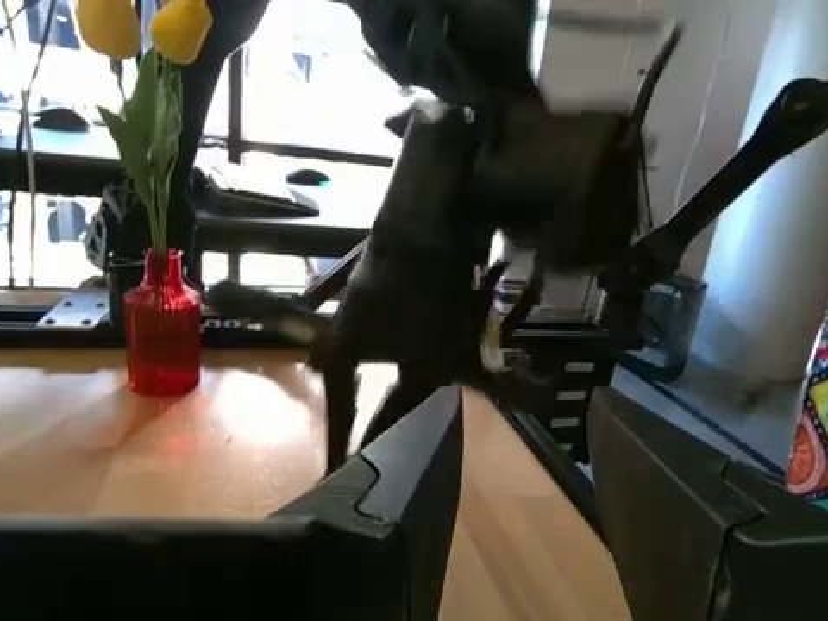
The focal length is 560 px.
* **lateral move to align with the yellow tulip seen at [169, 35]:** 20 cm to the left
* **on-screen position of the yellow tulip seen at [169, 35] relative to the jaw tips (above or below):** above
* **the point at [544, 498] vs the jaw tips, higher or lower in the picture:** lower
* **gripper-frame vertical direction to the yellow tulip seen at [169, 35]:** up
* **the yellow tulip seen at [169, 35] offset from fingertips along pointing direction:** 29 cm
